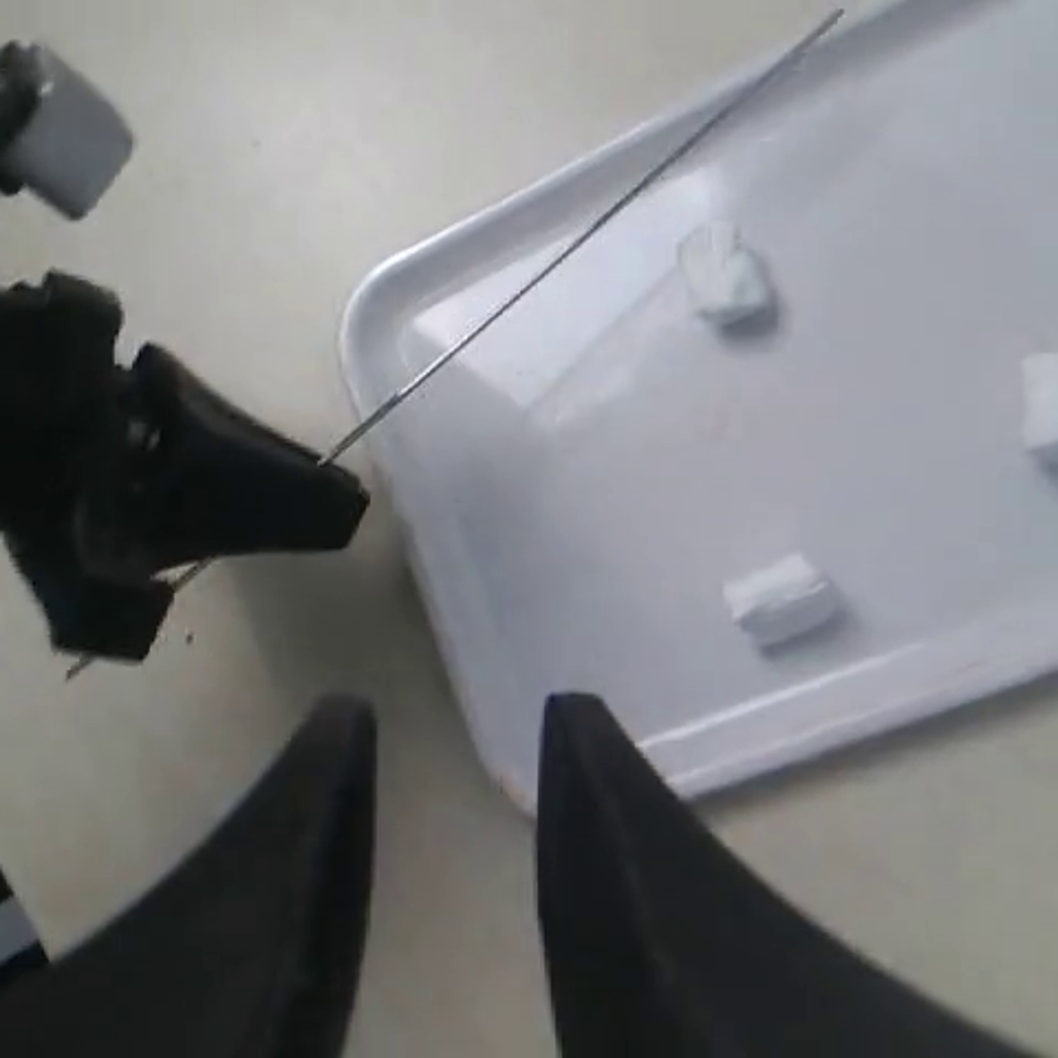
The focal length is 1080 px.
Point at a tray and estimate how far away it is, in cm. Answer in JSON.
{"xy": [948, 188], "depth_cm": 31.8}
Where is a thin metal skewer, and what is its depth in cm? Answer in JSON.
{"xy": [807, 42], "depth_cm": 34.1}
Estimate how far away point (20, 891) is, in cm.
39.0
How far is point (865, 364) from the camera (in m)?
0.32
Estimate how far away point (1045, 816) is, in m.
0.28
